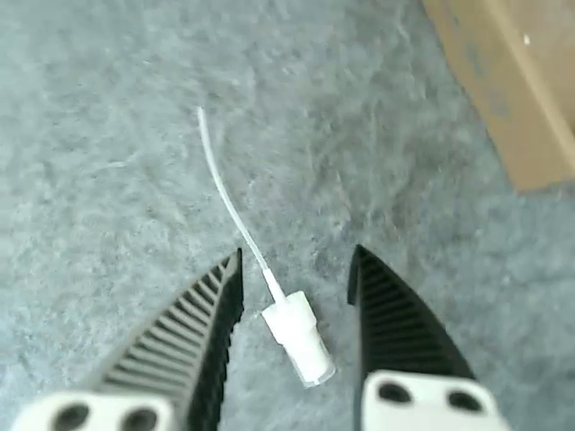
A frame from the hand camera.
Depth comparison between point 358,160 and point 393,382: which is farther?
point 358,160
Camera distance of point 264,174? (in cm) Number only.
19.2
Could you estimate how far point 108,95 is from the camera? (in cm) Number only.
20.0
How far do you reckon point 358,160 is from point 519,236? (in cm) Number only.
8.1
